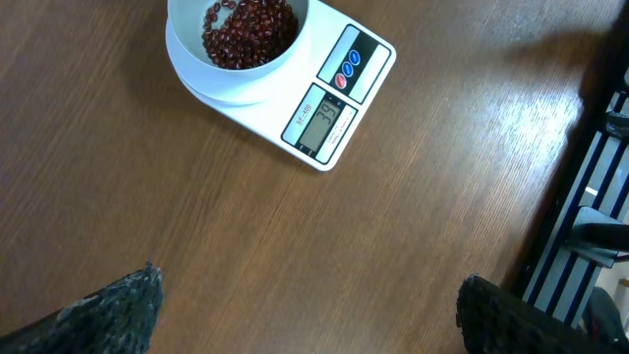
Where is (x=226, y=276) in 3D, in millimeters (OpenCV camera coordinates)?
(-93, 104, 333)

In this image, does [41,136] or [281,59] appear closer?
[281,59]

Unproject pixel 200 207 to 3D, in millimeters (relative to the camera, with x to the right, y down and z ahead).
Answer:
(-122, 32, 339)

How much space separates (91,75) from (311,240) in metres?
0.30

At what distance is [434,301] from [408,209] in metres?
0.10

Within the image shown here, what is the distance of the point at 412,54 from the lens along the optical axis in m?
0.35

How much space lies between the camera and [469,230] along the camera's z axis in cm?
33.8

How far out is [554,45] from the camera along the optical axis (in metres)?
0.35

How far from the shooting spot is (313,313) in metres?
0.33

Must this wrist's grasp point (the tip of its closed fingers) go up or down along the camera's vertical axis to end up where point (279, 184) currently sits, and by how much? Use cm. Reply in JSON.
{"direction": "up", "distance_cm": 2.7}

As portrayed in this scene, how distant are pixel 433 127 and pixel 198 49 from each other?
25.2cm

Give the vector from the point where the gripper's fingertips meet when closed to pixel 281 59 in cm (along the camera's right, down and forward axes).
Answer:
(-2.8, -13.6, 18.0)

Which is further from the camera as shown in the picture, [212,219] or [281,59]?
[212,219]

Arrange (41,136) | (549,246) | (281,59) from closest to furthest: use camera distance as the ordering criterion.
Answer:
(281,59), (549,246), (41,136)

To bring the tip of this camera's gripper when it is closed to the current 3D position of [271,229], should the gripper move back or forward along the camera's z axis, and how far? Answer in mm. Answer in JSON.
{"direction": "forward", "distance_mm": 242}

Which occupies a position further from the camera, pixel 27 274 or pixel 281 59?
pixel 27 274

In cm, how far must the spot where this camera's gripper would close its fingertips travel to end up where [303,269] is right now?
24.7

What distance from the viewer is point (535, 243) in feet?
1.08

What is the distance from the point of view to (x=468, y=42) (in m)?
0.35

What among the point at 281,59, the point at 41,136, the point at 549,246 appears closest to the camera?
the point at 281,59

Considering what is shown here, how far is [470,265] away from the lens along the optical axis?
0.34m

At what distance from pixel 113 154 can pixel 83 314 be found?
33.0 centimetres

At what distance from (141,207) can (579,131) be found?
0.48 m

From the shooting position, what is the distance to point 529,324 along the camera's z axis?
0.222 feet

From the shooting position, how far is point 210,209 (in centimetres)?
33.9

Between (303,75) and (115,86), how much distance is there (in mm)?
210

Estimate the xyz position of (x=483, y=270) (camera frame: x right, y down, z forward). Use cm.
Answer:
(17.7, 9.8, 33.5)
